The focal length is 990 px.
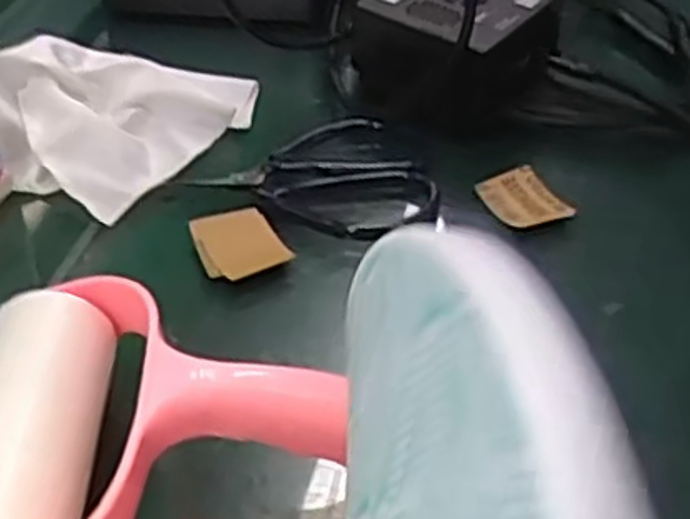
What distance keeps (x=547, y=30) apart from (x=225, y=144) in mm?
162

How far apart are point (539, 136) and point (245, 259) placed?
159 mm

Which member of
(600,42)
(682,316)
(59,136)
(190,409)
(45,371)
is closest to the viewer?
(190,409)

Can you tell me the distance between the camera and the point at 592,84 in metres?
0.475

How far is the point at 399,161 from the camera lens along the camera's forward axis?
0.452 meters

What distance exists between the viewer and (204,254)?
0.412 meters

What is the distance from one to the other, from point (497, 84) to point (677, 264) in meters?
0.116

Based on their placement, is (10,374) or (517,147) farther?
(517,147)

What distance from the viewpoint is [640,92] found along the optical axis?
0.472 m

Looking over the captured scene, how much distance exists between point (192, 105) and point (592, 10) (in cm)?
23.8

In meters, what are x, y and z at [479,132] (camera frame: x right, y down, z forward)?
(0.063, -0.060, 0.471)

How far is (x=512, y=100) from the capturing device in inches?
18.48

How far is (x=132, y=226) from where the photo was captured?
16.70 inches

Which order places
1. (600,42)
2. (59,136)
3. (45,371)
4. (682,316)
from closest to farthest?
(45,371), (682,316), (59,136), (600,42)

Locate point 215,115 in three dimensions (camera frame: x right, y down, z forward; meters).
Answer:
(-0.062, -0.069, 0.472)

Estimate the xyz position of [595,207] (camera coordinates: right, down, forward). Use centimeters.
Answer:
(11.2, -2.3, 44.8)

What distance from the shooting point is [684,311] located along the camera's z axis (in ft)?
1.315

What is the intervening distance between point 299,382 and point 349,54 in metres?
0.242

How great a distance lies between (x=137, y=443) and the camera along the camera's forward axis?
27.9 cm

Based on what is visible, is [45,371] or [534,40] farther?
[534,40]

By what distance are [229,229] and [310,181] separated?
0.153ft

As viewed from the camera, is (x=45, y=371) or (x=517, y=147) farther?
(x=517, y=147)

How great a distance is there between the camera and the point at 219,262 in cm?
40.6
